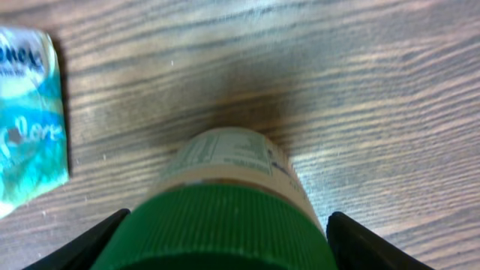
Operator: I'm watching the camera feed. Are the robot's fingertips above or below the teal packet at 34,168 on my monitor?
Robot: The robot's fingertips appear below the teal packet at 34,168 in the frame.
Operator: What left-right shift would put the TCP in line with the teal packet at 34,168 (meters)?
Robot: 0.091 m to the left to line up with the teal packet at 34,168.
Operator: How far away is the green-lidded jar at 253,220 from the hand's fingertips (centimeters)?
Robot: Roughly 4.1 cm.
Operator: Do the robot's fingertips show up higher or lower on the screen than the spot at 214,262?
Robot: In the picture, the robot's fingertips appear higher than the spot at 214,262.
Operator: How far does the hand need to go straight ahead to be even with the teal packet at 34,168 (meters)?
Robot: Approx. 0.019 m.
